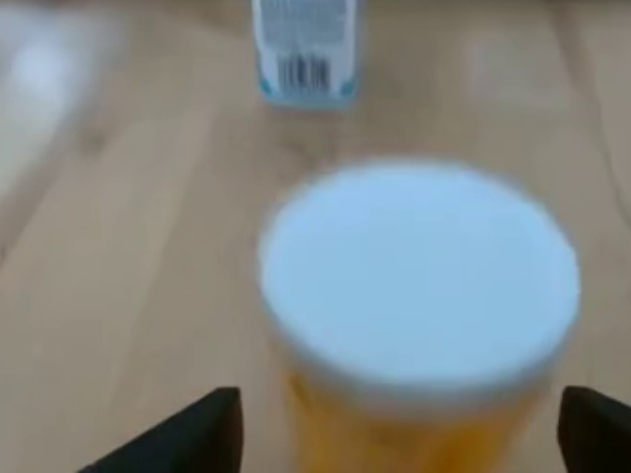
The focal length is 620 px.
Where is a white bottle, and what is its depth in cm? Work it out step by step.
Pixel: (292, 35)
Edge pixels: (254, 32), (359, 32)
Size in the image = 359 - 254 = 105 px
True size ≈ 3.7 cm
Depth = focal length × true size / size in the image = 620 × 3.7 / 105 = 21.8 cm
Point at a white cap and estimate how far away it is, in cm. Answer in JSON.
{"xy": [448, 302], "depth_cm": 8.2}
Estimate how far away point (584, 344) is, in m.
0.16
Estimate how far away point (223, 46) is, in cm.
27.2
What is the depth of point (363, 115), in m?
0.23
